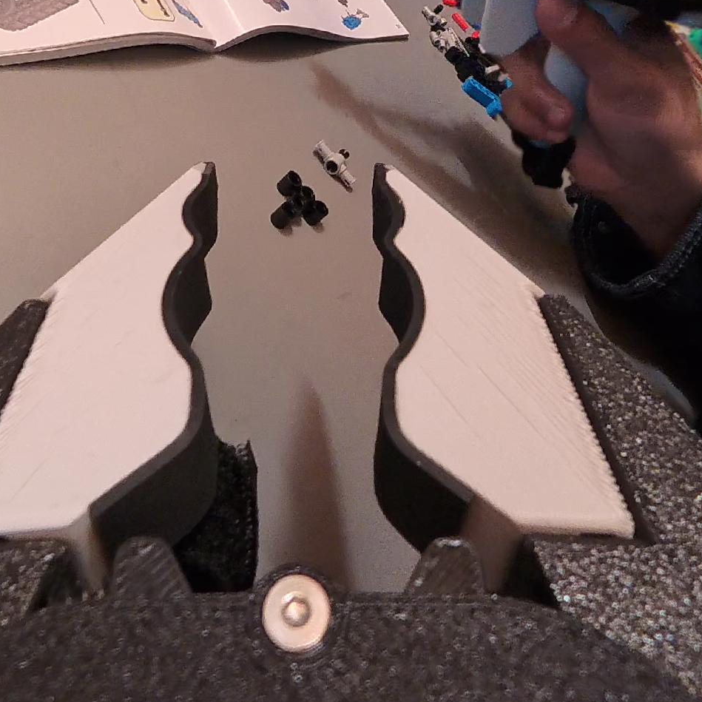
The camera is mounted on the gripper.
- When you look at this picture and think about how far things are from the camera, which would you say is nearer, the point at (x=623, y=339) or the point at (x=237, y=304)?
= point at (x=237, y=304)
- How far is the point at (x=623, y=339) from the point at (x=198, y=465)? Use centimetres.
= 38.0
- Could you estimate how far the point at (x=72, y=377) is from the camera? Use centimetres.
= 7.8
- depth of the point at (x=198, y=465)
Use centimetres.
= 7.5
